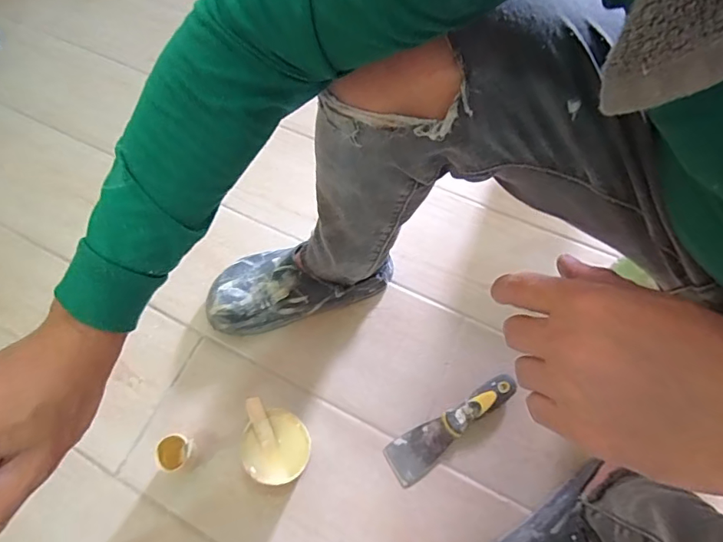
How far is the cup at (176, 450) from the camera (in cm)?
58.2
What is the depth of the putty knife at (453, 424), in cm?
61.6
